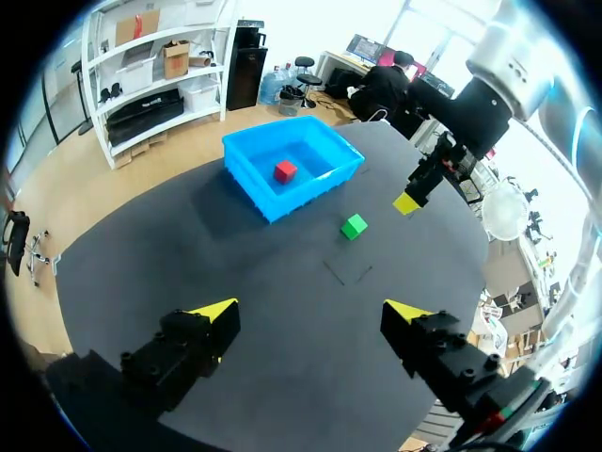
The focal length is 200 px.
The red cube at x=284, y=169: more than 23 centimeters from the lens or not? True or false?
True.
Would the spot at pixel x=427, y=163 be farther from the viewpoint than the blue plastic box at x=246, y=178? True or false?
False.
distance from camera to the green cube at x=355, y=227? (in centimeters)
32.9 centimeters.
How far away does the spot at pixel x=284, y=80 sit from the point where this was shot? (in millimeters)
1655 millimeters.
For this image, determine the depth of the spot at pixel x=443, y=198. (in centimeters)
55.9 centimeters.
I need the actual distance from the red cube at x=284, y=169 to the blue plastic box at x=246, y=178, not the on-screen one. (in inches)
2.9 inches.
